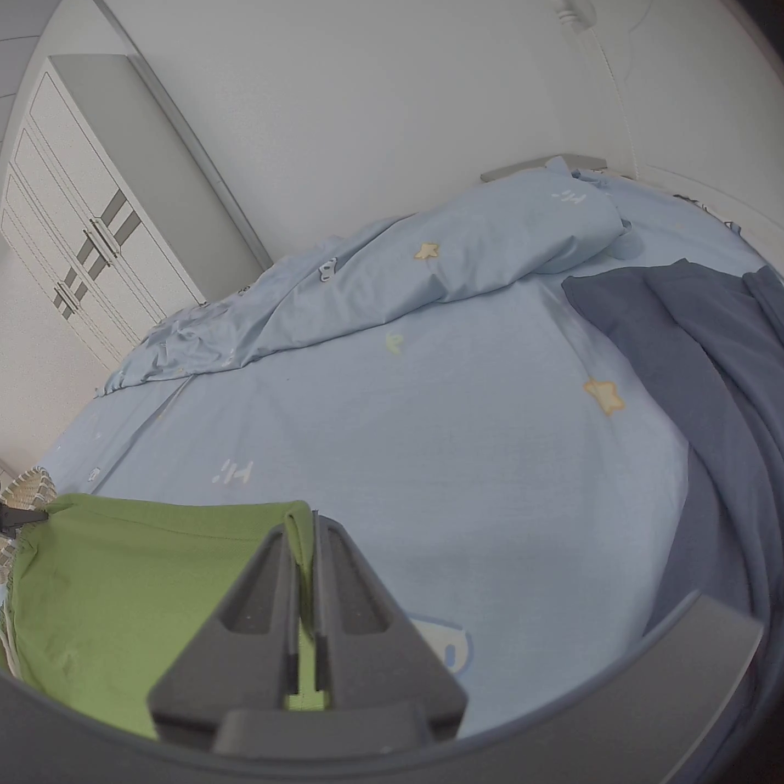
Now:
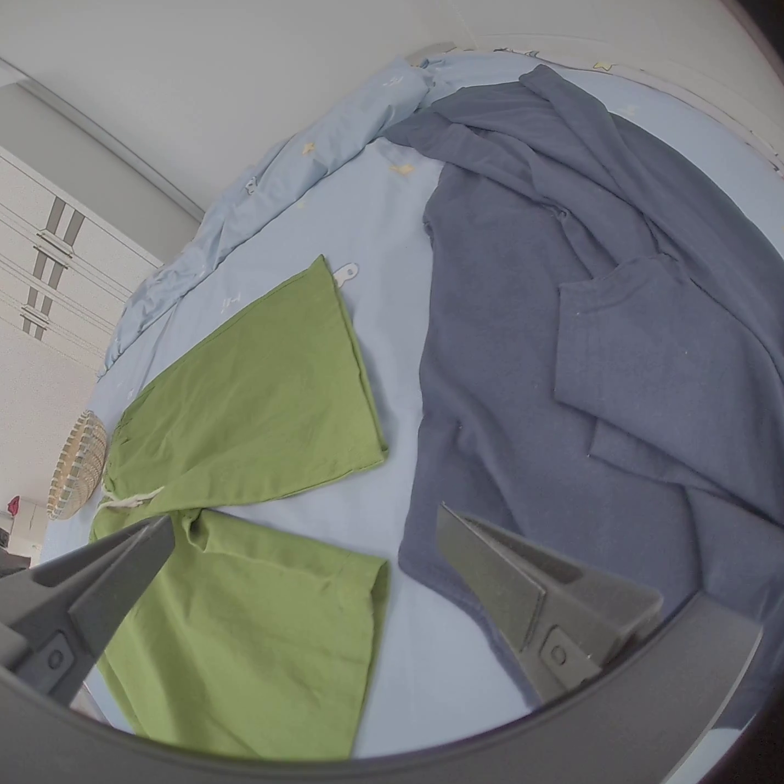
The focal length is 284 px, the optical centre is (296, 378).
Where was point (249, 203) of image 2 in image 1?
[317, 296]
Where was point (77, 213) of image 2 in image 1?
[134, 215]
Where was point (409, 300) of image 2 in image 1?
out of view
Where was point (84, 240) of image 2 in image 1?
[133, 245]
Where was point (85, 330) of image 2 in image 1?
[110, 330]
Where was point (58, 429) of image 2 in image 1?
[52, 411]
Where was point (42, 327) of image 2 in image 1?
[71, 309]
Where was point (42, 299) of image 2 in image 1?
[79, 283]
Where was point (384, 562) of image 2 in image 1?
out of view
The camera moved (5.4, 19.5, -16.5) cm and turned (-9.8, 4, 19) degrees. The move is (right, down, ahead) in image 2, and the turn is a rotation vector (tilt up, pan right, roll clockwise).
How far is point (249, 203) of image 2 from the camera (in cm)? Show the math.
In image 1: (317, 296)
Lens distortion: too large to triangulate
Estimated depth ≈ 57.4 cm
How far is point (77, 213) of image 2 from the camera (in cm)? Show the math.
In image 1: (134, 215)
Lens distortion: too large to triangulate
Estimated depth ≈ 101.7 cm
